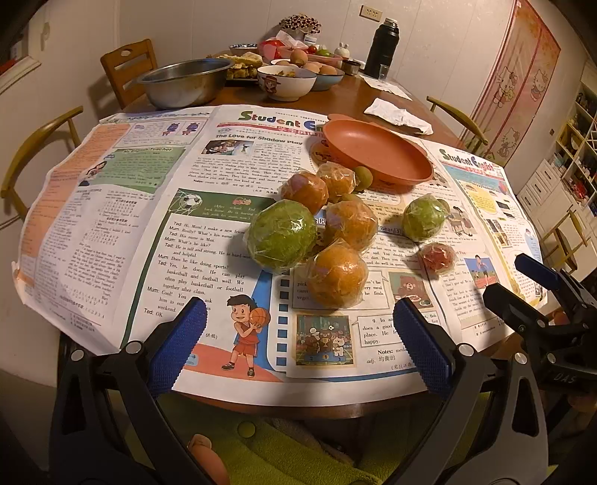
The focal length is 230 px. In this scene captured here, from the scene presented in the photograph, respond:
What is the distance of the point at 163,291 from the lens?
14.4 cm

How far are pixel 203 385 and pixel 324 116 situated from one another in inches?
15.33

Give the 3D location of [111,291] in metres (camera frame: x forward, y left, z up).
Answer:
(0.132, 0.147, -0.042)

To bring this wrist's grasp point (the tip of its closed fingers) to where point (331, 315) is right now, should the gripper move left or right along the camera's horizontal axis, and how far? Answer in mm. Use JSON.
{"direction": "right", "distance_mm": 24}

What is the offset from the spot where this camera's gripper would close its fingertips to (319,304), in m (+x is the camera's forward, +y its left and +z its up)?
(0.028, -0.015, -0.013)

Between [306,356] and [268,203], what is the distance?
13.7cm

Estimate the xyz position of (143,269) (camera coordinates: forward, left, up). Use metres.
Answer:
(0.150, 0.121, -0.024)

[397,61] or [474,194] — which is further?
[397,61]

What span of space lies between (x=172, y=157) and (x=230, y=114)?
12.7cm

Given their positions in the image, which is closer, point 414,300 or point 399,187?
point 414,300

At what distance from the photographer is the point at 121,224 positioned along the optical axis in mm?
170

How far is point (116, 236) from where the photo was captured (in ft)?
0.53

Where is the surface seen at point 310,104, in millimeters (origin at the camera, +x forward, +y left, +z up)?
(393, -25, 260)

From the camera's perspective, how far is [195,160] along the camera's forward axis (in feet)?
0.77

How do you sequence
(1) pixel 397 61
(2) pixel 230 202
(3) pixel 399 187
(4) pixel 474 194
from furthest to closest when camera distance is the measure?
1. (1) pixel 397 61
2. (4) pixel 474 194
3. (3) pixel 399 187
4. (2) pixel 230 202

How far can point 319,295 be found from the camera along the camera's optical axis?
14.1 cm

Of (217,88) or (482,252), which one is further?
(217,88)

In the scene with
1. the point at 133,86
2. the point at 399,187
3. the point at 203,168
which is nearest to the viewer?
the point at 203,168

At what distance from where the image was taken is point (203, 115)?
30.5cm

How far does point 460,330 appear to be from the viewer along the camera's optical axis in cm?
15.4

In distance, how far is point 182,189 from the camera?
205mm

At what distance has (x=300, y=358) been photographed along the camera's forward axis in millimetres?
132

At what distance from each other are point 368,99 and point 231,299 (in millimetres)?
579

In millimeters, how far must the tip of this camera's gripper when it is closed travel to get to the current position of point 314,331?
33

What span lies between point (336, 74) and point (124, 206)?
55.3cm

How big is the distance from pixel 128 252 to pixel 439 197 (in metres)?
0.36

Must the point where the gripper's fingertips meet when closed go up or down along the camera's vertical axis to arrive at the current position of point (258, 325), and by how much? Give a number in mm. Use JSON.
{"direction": "down", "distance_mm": 23}
